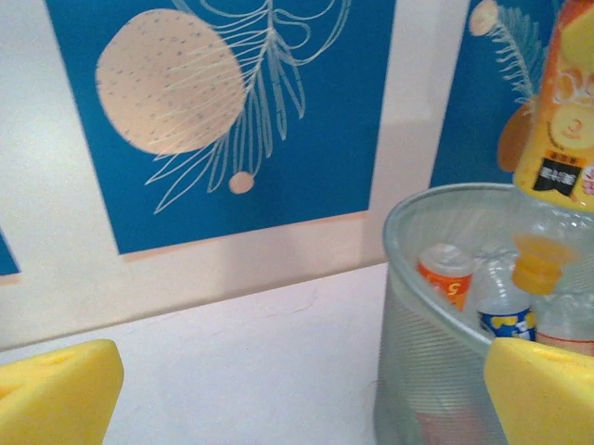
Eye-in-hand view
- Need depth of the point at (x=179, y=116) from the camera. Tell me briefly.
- Somewhere near 46.7 cm.
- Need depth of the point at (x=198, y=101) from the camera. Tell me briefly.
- Somewhere near 46.6 cm.
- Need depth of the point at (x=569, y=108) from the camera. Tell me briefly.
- Somewhere near 21.5 cm.
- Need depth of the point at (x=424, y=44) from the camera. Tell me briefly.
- Somewhere near 53.6 cm.
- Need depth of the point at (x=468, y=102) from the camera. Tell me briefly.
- Somewhere near 61.7 cm.
